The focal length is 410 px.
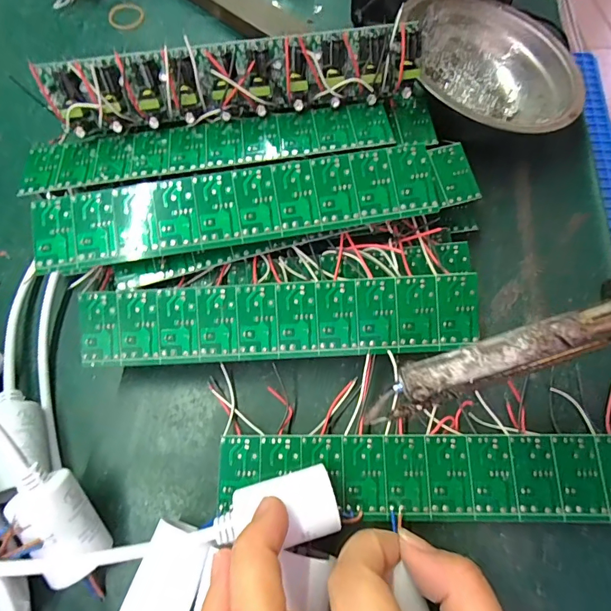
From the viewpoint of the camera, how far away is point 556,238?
0.869 ft

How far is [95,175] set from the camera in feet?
0.73

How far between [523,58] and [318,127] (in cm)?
18.2

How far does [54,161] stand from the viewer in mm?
230

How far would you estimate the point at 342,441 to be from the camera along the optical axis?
206 millimetres

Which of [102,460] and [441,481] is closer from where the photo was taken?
[441,481]

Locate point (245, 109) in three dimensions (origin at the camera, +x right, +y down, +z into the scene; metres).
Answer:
(-0.036, -0.116, 0.242)

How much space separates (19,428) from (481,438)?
0.755 ft

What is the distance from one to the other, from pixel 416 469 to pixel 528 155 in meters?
0.22

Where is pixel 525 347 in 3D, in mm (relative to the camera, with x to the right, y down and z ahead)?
(83, 16, 155)

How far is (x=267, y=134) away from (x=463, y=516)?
0.722ft

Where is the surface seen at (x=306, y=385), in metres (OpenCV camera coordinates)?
(0.001, 0.046, 0.233)

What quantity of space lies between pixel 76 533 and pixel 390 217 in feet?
0.69

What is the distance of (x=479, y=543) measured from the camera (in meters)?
0.20

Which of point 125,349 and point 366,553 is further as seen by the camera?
point 125,349

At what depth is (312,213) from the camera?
0.21 metres

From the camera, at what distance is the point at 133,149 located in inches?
9.09

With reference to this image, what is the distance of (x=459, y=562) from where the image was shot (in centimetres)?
16.5

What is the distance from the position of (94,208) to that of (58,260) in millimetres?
32

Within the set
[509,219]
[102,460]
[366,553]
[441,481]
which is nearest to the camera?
[366,553]

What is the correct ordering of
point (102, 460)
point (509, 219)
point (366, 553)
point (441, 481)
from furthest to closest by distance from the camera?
point (509, 219), point (102, 460), point (441, 481), point (366, 553)

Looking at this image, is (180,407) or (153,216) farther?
(180,407)

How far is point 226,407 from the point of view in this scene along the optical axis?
228 millimetres
